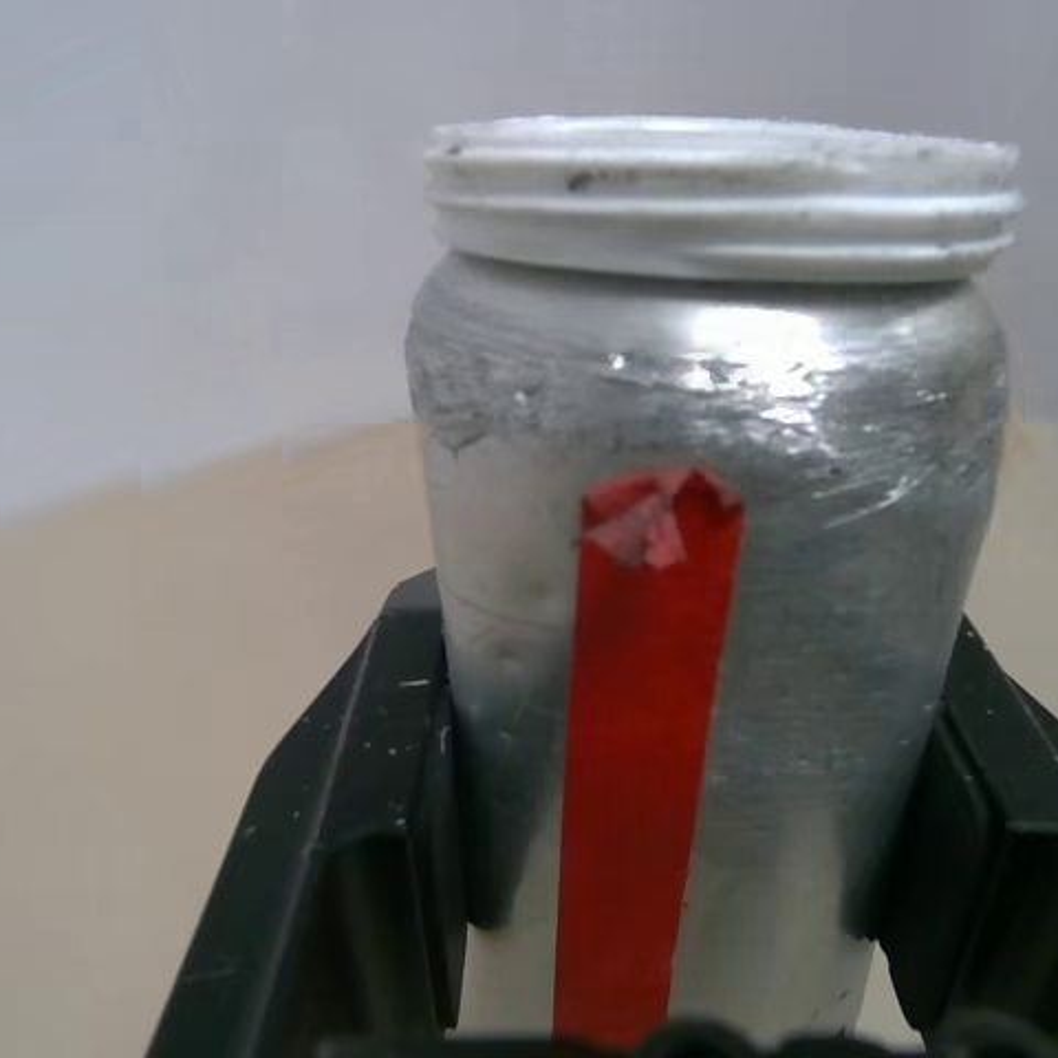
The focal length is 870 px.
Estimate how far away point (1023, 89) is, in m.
0.79
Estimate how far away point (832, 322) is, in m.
0.06
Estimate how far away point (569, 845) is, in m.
0.06
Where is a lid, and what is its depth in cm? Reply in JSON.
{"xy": [635, 197], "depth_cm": 5.4}
